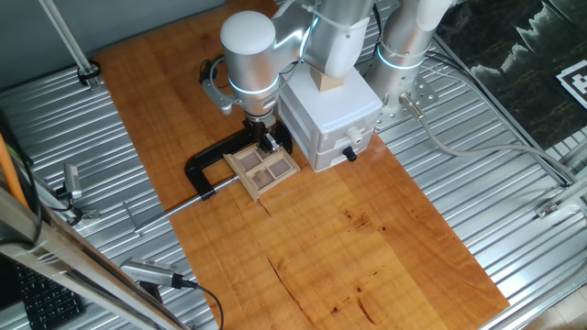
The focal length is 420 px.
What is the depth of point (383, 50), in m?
1.076
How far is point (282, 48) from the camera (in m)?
0.763
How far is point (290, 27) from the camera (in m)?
0.752
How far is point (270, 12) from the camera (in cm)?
71.4
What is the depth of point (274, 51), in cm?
75.7
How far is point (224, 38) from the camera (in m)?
0.717
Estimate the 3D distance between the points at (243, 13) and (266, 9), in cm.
4.0
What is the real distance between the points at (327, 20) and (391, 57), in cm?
38.1
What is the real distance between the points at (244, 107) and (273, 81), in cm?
9.3
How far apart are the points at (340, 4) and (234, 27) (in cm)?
18.2
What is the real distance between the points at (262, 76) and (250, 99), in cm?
7.4
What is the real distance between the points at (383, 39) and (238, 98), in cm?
43.0
